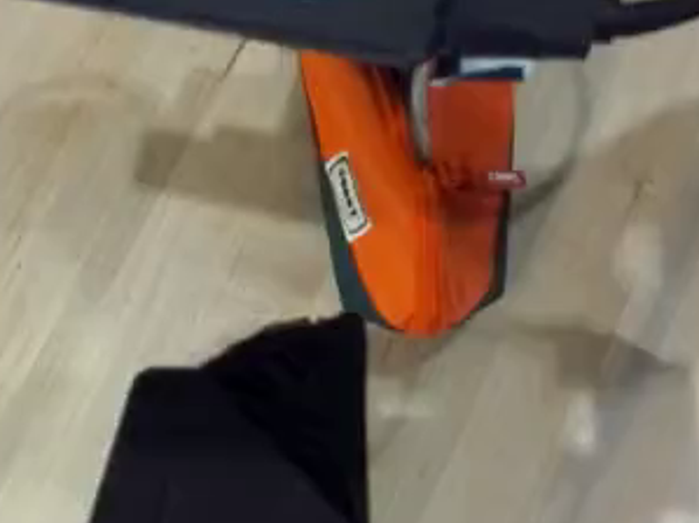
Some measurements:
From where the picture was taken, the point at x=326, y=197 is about four hundred ten millimetres away.
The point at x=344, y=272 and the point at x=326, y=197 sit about thirty-nine millimetres from each other.
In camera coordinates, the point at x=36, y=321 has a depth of four hundred sixteen millimetres.
